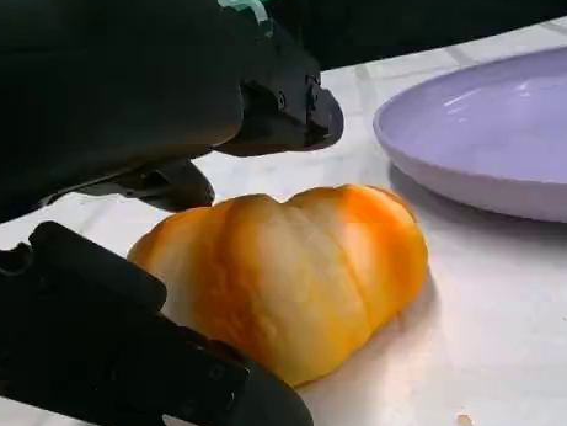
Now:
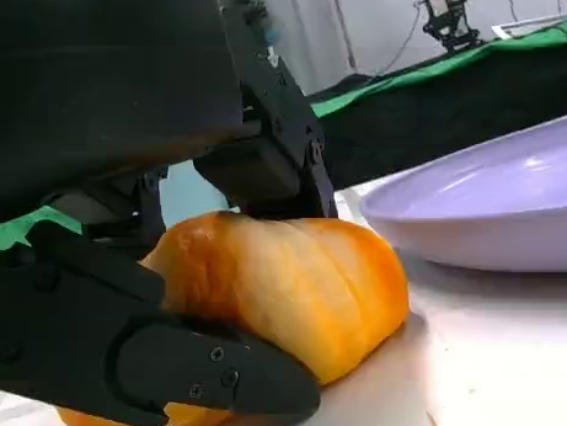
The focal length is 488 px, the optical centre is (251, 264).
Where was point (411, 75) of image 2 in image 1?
out of view
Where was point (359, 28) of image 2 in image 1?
out of view
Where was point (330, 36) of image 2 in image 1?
out of view
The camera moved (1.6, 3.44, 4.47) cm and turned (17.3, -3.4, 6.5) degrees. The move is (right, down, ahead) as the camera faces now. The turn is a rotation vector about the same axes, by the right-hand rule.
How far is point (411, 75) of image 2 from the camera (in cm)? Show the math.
In image 1: out of view, so can't triangulate
Estimated depth: about 72.7 cm
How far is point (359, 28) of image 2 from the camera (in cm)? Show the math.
In image 1: out of view, so can't triangulate
Estimated depth: about 172.3 cm
